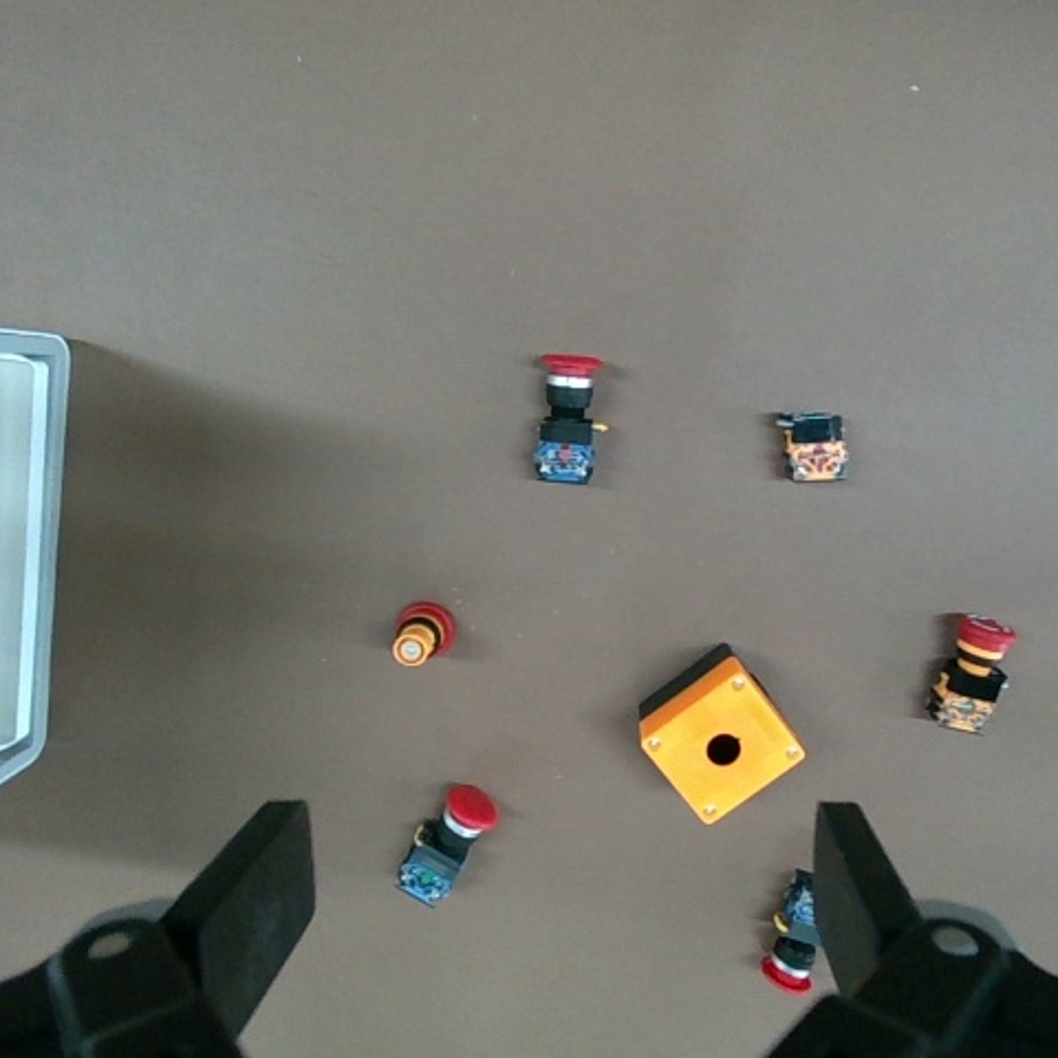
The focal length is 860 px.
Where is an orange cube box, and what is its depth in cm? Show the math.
Pixel: (713, 732)
Endpoints: (674, 680), (756, 792)
Size in the image = sqrt((756 - 674)**2 + (792 - 680)**2) = 139 px
Real size ~ 8.9 cm
Depth = focal length * real size / size in the image = 860 * 8.9 / 139 = 55.1 cm
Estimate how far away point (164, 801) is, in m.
0.593
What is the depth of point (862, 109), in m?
0.526
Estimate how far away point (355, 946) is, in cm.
61.8
